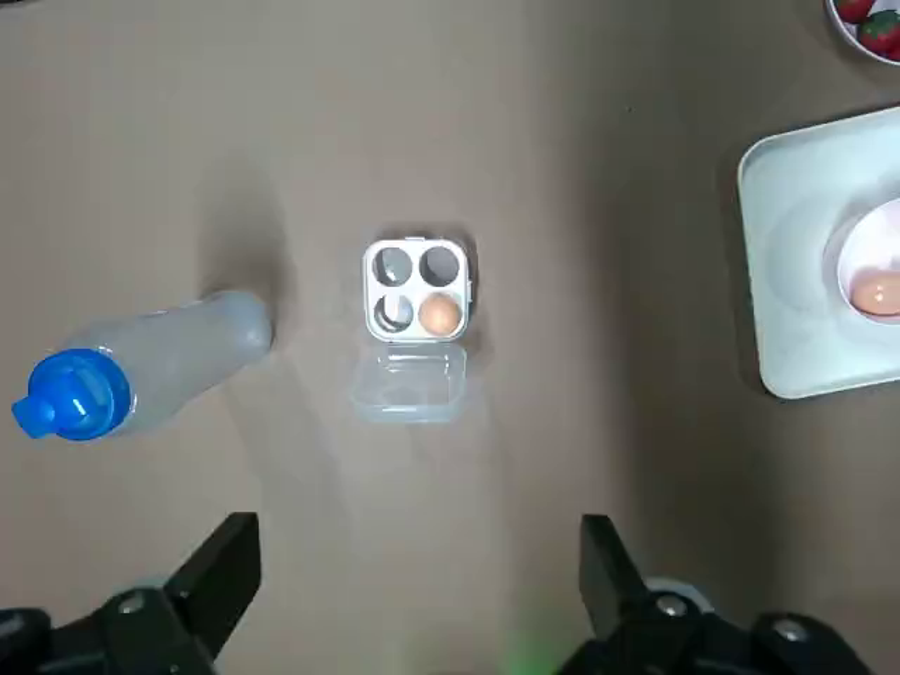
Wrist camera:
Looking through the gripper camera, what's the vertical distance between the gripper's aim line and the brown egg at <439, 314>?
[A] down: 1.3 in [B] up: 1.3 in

[B] up: 1.3 in

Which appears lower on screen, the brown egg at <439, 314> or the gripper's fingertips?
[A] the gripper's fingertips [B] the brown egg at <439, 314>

[A] the gripper's fingertips

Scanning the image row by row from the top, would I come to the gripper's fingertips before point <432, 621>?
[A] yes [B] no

[A] yes

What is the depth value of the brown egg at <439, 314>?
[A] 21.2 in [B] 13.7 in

[A] 21.2 in

